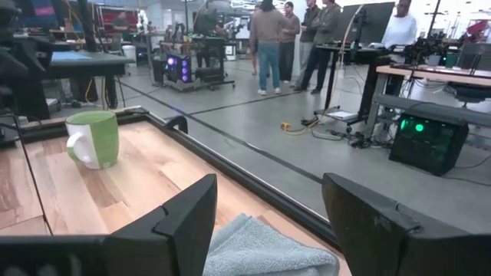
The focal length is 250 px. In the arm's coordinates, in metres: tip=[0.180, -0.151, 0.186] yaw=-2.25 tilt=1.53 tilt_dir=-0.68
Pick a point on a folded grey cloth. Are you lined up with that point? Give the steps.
Folded grey cloth: pixel (268, 249)
Going straight down, the gripper lands: below the image
Gap right in the image ≈ 0.033 m
Gap up in the image ≈ 0.141 m
Image right, in the arm's axes = (cos(yaw), sin(yaw)) = (cos(-2.25), sin(-2.25)) = (-0.628, -0.778)
Image up, in the arm's axes = (-sin(yaw), cos(yaw)) = (0.778, -0.628)
Move = gap right * image right + gap up * image up = 0.033 * (-0.628, -0.778) + 0.141 * (0.778, -0.628) = (0.089, -0.114) m
New position = tip + move = (0.180, -0.151) + (0.089, -0.114) = (0.269, -0.265) m
Distance to move = sqrt(0.089^2 + (-0.114)^2) = 0.145 m
Lined up (within 0.02 m)? 0.145 >= 0.02, so no
